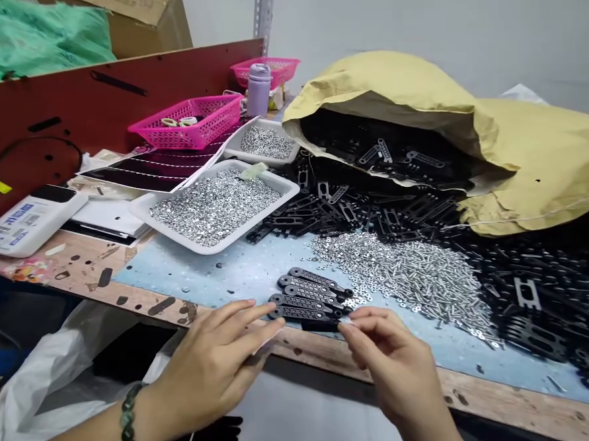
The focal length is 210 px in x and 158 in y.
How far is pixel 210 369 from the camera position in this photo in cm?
15.8

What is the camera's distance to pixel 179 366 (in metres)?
0.164

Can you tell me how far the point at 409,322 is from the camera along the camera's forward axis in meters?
0.314

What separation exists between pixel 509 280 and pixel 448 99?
1.433 ft

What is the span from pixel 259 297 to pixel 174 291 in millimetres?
119

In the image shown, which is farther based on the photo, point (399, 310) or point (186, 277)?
point (399, 310)

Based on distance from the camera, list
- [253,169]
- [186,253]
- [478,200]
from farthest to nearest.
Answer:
1. [478,200]
2. [253,169]
3. [186,253]

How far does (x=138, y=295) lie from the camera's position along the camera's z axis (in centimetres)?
25.3

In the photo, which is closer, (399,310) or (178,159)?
(399,310)

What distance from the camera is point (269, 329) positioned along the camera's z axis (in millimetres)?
208

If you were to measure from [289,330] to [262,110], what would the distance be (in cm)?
81.3

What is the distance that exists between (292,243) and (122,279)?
267 mm

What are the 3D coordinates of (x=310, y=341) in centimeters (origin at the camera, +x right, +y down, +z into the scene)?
(1.9, 20.7, 26.1)

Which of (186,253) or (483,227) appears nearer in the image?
(186,253)

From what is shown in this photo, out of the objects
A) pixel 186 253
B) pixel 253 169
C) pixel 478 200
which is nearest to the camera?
pixel 186 253

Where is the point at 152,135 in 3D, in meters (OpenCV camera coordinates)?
(-0.303, -0.241, 0.420)

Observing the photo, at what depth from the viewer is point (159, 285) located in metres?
0.268

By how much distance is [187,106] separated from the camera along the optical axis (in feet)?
1.774

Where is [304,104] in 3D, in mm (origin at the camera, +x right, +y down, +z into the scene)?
(14, -278, 394)

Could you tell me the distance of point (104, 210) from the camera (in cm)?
31.5

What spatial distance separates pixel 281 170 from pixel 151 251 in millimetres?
325

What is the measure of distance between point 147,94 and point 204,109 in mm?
173

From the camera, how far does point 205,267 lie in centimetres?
30.2
